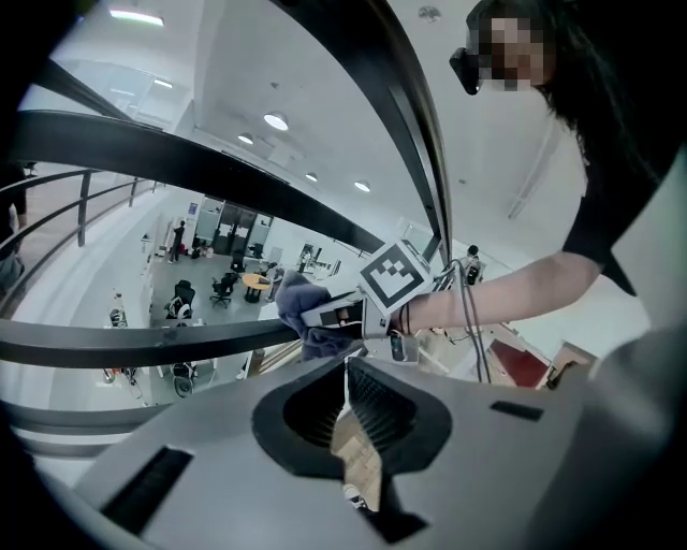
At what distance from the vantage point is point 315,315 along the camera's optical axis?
0.23 metres

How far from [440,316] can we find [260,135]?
743.9 centimetres

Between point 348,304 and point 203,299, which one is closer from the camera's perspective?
point 348,304

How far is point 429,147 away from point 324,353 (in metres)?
0.41

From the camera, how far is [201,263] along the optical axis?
5617mm

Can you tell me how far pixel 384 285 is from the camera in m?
0.18

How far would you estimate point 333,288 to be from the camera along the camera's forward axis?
3152 millimetres

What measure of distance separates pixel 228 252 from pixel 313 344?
947.9cm

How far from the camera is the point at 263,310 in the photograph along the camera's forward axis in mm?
2311

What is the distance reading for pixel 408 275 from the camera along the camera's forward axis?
171 mm

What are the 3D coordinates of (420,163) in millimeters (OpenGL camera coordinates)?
(138, 210, -256)

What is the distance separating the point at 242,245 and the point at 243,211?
1818mm

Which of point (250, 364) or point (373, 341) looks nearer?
point (373, 341)

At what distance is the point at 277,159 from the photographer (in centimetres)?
540.4

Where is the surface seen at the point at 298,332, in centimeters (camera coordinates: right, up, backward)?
(-7.3, -8.7, -23.4)

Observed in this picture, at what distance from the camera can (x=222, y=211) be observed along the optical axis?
6348mm

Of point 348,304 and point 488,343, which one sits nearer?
point 348,304
